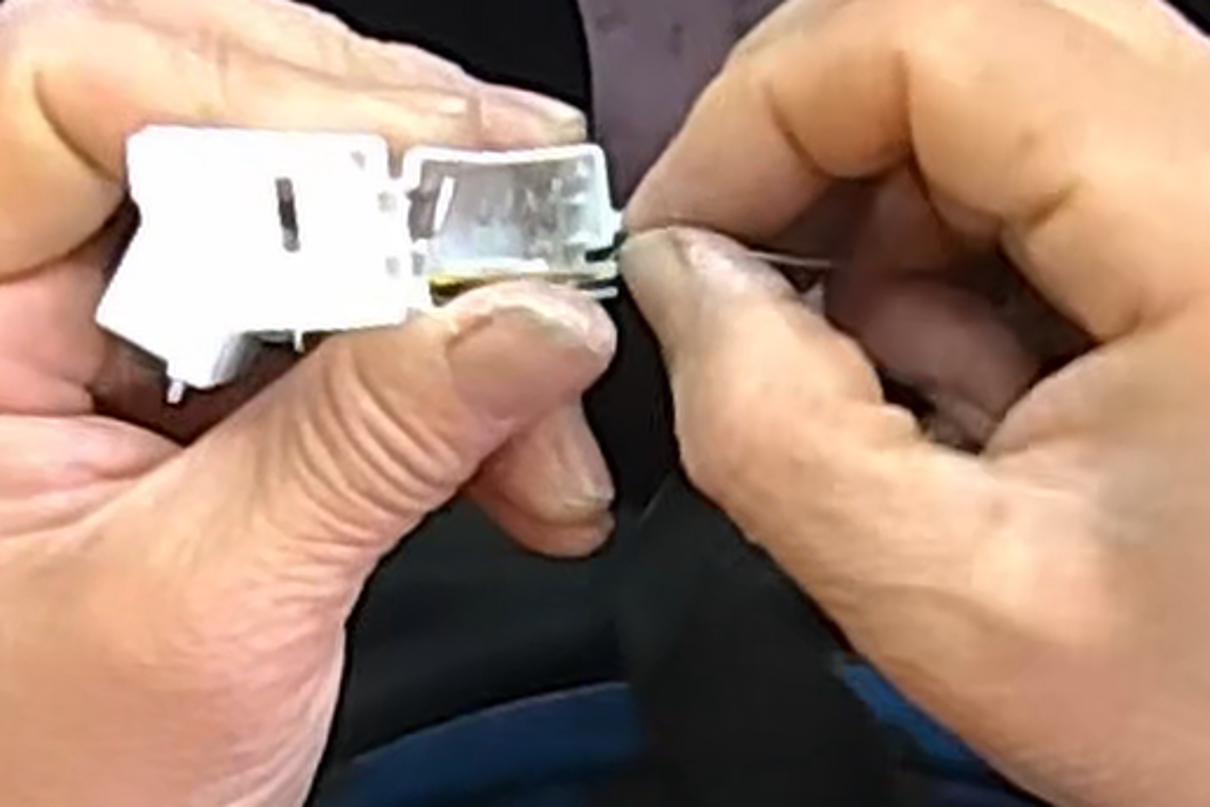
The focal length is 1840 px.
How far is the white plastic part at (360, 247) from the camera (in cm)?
19.8
